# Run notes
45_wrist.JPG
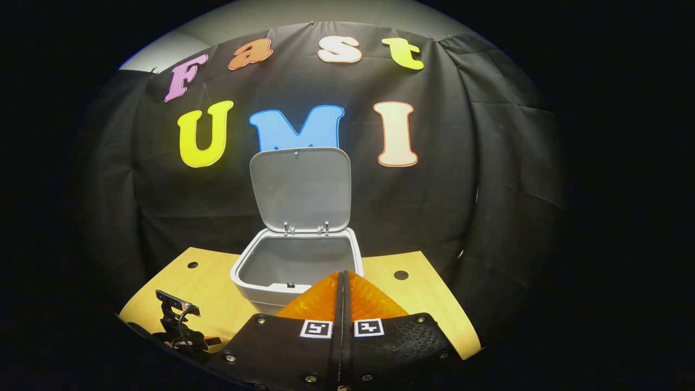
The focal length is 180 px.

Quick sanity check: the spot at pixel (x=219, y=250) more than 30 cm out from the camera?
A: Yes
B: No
A: Yes
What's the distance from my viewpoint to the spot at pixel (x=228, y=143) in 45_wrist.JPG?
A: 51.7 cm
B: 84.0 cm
A: 51.7 cm
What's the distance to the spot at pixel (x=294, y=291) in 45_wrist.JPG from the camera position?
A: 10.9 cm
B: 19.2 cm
B: 19.2 cm
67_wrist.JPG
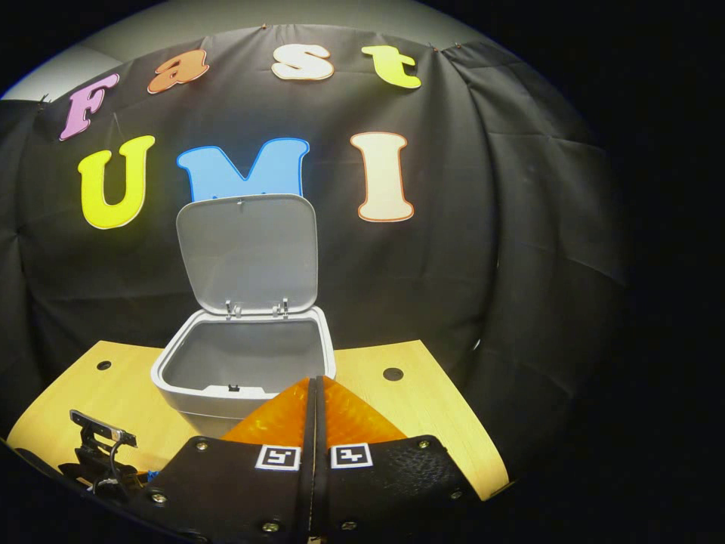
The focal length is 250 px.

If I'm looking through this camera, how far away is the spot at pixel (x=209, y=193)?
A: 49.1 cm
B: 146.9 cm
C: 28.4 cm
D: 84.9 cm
A: 49.1 cm
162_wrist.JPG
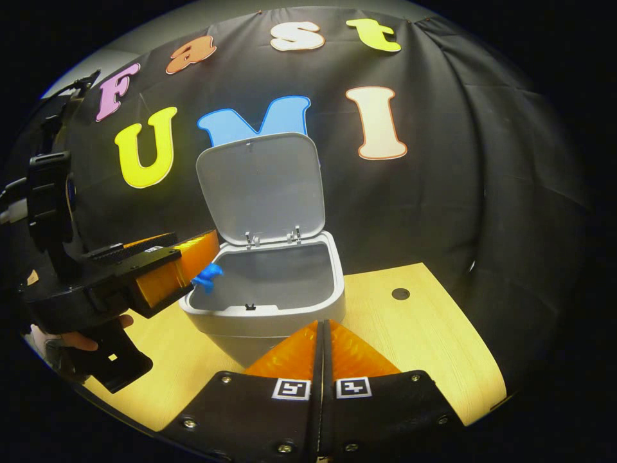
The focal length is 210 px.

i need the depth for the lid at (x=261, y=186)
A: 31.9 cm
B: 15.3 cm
A: 31.9 cm
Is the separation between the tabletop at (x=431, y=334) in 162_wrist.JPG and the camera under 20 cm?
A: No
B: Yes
A: No
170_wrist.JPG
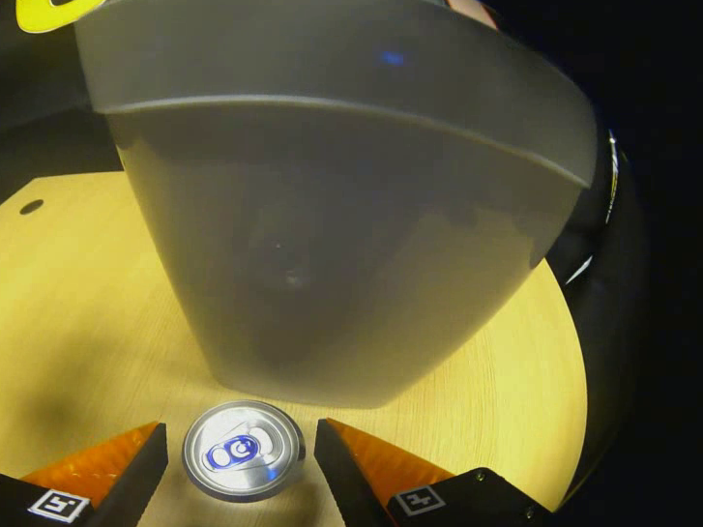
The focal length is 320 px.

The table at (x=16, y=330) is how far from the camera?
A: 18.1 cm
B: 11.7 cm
A: 18.1 cm
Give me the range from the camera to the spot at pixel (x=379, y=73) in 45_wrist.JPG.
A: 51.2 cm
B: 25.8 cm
A: 51.2 cm
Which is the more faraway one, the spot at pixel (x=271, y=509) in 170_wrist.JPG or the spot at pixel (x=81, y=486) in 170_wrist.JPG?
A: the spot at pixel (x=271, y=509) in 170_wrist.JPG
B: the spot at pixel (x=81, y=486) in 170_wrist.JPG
A: the spot at pixel (x=271, y=509) in 170_wrist.JPG
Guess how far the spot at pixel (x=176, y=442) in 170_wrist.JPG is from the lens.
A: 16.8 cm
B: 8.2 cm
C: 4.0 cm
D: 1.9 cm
A: 16.8 cm
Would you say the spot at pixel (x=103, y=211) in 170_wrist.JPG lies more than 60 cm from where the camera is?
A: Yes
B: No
B: No
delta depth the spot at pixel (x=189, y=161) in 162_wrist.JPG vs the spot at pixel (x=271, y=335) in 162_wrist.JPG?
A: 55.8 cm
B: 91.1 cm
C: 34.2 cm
C: 34.2 cm
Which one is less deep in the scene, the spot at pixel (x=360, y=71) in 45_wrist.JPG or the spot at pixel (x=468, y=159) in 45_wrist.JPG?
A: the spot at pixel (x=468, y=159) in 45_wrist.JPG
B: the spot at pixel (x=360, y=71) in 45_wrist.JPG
B: the spot at pixel (x=360, y=71) in 45_wrist.JPG
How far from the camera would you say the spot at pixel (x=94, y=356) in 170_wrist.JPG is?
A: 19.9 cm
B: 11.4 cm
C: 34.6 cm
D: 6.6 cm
A: 19.9 cm
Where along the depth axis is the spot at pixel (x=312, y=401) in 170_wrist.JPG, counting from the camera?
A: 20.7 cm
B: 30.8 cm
A: 20.7 cm
